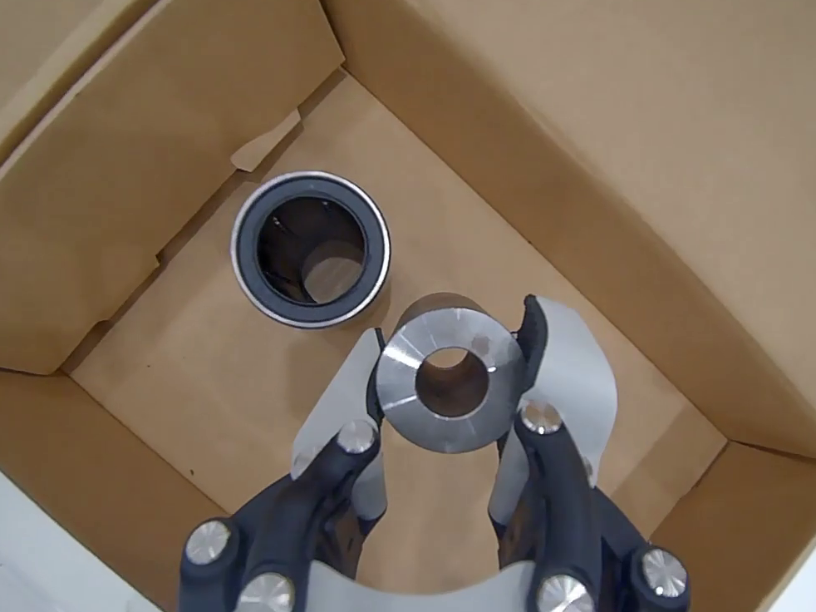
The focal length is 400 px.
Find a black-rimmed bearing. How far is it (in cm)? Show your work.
Location: (246, 253)
Edges: (231, 250), (390, 250)
Size in the image = 390 - 231 = 159 px
Real size ~ 5.0 cm
Depth = focal length * real size / size in the image = 400 * 5.0 / 159 = 12.6 cm
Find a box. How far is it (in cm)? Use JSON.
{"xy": [581, 116], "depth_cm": 13.1}
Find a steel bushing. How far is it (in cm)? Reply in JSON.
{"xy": [400, 373], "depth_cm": 10.5}
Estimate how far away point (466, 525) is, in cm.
20.4
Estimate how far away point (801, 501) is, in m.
0.161
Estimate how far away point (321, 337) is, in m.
0.198
